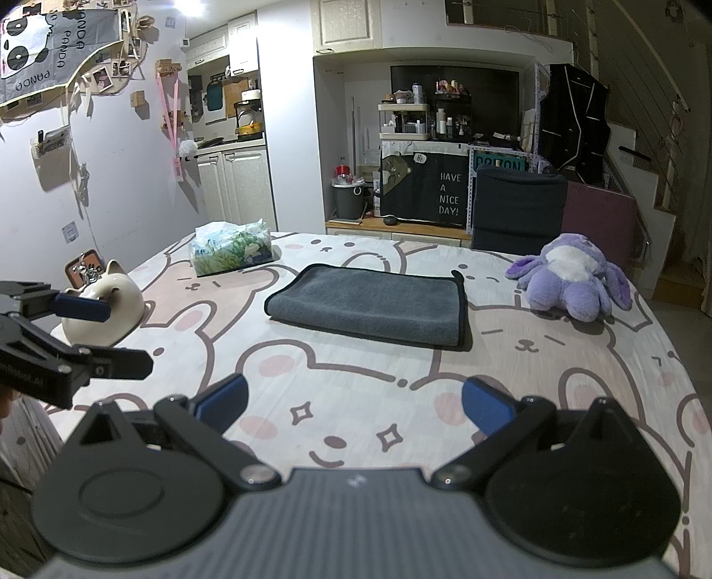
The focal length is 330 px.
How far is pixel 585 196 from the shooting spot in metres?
1.486

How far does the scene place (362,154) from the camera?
2.528 m

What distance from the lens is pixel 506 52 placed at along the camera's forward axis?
1.402 meters

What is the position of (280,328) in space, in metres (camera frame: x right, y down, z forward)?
(-0.117, 0.040, 0.498)

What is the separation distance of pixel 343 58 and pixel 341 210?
1168 mm

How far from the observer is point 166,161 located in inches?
42.02

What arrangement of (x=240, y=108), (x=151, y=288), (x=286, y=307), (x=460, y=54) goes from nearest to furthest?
1. (x=286, y=307)
2. (x=151, y=288)
3. (x=460, y=54)
4. (x=240, y=108)

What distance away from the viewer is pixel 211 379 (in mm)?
406

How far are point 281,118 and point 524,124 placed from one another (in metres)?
1.730

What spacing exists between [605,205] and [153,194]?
226.8 centimetres

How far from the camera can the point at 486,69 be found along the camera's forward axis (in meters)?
1.822

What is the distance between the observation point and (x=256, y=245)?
0.672m

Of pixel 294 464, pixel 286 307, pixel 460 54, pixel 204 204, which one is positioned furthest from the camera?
pixel 460 54

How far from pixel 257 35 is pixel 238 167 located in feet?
3.650

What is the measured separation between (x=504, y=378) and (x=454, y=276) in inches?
10.65

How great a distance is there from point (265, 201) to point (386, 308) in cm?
232.1

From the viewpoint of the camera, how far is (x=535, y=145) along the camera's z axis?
165.4 centimetres

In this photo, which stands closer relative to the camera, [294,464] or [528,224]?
[294,464]

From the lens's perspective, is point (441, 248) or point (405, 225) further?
point (405, 225)

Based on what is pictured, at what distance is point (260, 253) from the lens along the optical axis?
685 millimetres

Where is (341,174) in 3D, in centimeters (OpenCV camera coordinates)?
(-11.3, -96.5, 239.4)

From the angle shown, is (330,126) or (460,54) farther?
(330,126)

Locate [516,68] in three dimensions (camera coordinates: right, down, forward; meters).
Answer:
(1.140, -1.661, 1.716)
